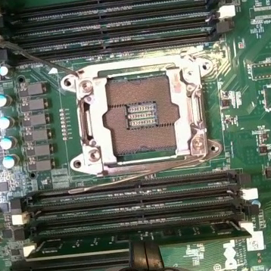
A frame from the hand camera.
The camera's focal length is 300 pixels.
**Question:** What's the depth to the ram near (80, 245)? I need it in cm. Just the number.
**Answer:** 18.8

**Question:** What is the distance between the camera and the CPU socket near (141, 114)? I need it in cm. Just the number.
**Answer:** 20.3

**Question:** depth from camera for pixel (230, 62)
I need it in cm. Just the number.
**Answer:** 20.5

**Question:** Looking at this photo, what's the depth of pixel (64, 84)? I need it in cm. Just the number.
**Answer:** 20.3

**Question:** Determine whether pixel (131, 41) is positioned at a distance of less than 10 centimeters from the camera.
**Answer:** no

